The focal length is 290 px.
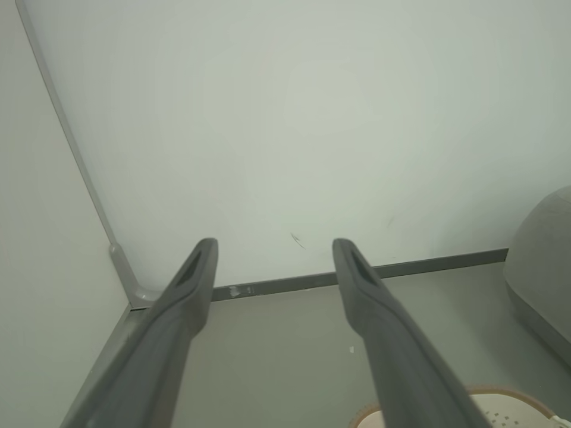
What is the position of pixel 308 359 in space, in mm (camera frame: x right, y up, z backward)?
(53, -327, -630)

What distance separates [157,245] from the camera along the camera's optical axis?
758mm

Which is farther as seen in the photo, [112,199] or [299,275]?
[299,275]

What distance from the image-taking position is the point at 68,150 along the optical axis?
62.5cm

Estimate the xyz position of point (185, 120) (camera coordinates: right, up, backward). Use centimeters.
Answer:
(-22.3, 20.8, -65.0)

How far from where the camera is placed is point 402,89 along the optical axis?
2.119 ft

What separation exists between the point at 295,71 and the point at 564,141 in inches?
27.31

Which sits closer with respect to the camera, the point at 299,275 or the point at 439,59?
the point at 439,59

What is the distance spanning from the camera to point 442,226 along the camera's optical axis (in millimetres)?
791

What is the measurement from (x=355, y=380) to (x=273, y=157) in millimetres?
520

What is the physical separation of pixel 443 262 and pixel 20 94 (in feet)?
3.512

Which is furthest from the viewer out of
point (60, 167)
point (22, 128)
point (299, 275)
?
point (299, 275)

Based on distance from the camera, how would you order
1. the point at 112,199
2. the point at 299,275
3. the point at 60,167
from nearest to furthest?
the point at 60,167
the point at 112,199
the point at 299,275

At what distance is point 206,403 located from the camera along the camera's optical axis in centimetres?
55.2

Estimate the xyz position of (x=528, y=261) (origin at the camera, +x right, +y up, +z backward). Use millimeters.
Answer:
(492, -95, -568)

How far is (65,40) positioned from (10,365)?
2.036 ft

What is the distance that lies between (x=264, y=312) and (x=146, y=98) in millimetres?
596

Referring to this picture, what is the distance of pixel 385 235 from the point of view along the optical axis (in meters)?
0.792

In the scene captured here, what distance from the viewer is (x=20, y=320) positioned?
448mm

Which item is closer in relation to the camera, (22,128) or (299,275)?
(22,128)

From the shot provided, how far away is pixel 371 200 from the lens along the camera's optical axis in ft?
2.452

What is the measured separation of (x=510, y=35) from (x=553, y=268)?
0.489 m

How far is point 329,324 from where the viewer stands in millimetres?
715
